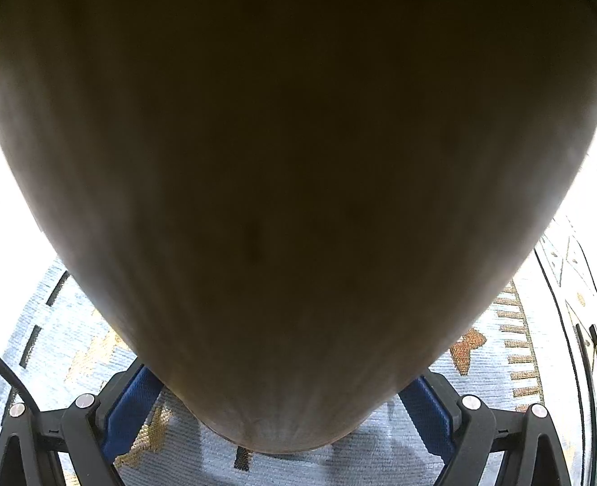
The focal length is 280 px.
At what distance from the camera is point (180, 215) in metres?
0.04

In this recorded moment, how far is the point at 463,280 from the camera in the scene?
1.83 inches

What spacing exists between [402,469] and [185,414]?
3.86 inches

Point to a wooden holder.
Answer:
(281, 165)

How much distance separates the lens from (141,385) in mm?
73

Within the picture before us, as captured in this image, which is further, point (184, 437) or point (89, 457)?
point (184, 437)

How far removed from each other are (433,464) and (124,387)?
131 mm

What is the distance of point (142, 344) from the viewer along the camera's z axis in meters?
0.06

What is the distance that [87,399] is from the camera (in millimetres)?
59

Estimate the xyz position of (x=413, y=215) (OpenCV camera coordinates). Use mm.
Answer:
(18, -4, 40)

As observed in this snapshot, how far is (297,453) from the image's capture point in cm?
8.9

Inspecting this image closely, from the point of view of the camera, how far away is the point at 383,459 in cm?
8.8

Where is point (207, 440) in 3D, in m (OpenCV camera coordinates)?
(-0.036, 0.081, 0.089)

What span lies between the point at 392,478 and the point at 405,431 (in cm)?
2.3

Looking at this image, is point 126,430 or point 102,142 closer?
point 102,142

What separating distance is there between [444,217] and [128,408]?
0.323 feet

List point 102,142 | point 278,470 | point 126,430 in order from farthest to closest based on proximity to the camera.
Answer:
point 278,470
point 126,430
point 102,142

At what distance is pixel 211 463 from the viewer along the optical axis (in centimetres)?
8.2
